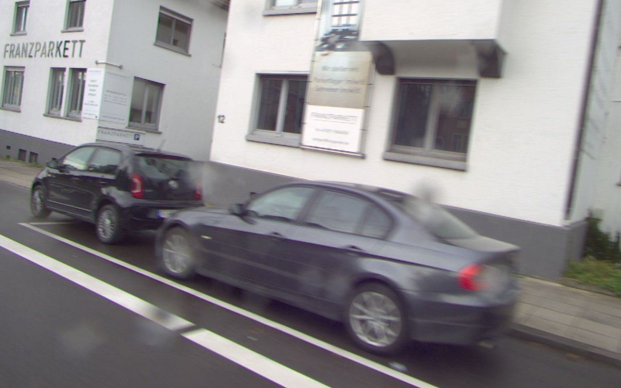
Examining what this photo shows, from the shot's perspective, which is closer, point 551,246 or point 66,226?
point 551,246

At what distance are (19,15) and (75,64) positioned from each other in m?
6.41

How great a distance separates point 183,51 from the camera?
18.3 metres

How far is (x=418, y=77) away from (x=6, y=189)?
10.8 metres

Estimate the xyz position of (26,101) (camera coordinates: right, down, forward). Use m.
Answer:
(-11.84, -3.78, 19.70)

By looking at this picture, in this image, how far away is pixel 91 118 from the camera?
16464 millimetres

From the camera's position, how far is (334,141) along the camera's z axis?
10006mm

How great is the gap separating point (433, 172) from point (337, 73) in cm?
312

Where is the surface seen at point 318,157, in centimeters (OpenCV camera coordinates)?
(20, -82, 1037)

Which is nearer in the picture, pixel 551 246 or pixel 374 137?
pixel 551 246

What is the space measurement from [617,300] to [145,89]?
20.3m

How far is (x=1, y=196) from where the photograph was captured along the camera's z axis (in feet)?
35.0

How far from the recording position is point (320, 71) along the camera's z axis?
33.8 feet

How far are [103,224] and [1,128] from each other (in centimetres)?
1788

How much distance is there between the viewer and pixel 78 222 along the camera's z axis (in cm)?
851

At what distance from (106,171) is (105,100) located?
1027 centimetres

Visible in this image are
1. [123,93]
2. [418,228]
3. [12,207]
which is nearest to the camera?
[418,228]

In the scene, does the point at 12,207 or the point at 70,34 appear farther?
the point at 70,34

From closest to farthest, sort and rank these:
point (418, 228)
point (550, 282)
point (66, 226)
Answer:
point (418, 228), point (550, 282), point (66, 226)

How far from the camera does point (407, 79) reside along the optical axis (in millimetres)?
9202

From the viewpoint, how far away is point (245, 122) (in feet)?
38.9

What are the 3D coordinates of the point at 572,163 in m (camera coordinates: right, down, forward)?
(4.35, -0.49, 7.19)

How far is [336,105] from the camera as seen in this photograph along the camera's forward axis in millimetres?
9999
